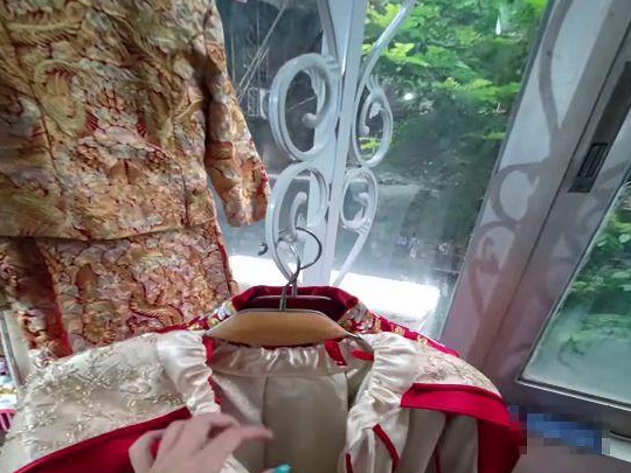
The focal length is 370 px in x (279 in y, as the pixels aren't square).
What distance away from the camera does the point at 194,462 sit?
0.640 ft

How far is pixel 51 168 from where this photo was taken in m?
0.436

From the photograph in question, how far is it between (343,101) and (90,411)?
411 millimetres

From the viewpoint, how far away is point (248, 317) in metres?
0.315

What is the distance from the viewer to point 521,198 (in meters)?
0.588

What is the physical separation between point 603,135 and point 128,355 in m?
0.638

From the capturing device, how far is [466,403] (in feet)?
1.090

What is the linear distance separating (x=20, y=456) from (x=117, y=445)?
6.5 cm

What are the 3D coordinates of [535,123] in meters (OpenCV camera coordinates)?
(0.288, -0.185, 0.570)

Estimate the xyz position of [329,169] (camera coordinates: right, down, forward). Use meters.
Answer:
(0.012, -0.078, 0.383)

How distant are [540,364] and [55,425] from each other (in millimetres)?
723

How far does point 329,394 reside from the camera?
335 millimetres

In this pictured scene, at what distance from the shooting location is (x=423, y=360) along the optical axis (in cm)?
33.9

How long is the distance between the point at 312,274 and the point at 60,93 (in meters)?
0.369

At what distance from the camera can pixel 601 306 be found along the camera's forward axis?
76.53 inches

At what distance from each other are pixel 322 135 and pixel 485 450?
1.549 ft

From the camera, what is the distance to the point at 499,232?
60.8cm

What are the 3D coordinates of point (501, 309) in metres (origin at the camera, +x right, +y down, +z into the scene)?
(0.315, 0.168, 0.626)
